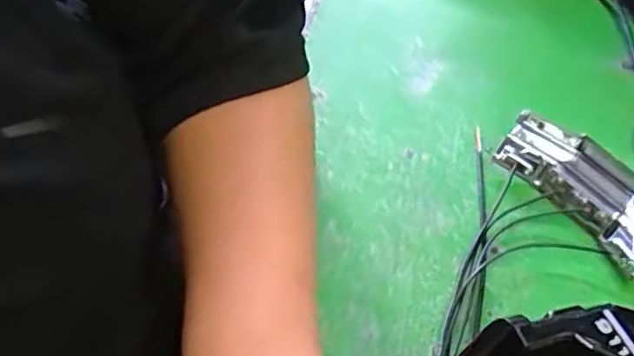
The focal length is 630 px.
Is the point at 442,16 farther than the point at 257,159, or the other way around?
the point at 442,16

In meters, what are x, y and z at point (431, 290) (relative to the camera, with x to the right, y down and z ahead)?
(0.057, 0.056, 0.310)

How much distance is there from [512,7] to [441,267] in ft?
0.769

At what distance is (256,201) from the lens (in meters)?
0.267

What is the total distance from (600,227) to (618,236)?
1.1 cm

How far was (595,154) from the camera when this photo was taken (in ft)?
1.079

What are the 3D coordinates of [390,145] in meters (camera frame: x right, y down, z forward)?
(0.043, -0.019, 0.368)

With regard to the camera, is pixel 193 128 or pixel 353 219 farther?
pixel 353 219

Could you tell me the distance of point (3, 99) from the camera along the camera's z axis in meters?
0.185

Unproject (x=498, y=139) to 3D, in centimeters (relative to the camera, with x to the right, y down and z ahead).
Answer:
(10.6, -2.2, 36.3)

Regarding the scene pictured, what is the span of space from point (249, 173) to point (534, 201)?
0.526ft

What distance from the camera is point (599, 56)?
1.348 feet

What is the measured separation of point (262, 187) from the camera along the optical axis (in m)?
0.272

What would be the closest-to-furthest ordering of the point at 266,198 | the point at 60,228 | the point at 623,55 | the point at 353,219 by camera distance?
the point at 60,228 → the point at 266,198 → the point at 353,219 → the point at 623,55

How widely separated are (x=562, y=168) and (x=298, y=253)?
0.159 m

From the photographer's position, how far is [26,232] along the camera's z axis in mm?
198

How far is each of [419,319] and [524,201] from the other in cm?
9.3

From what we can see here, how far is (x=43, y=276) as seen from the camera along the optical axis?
0.701ft

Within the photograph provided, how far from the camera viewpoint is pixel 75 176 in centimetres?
20.7

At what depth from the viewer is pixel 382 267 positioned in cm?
31.9

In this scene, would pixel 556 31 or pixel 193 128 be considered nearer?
pixel 193 128

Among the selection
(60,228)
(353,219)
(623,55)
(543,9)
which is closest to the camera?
(60,228)

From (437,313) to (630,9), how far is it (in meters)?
0.272
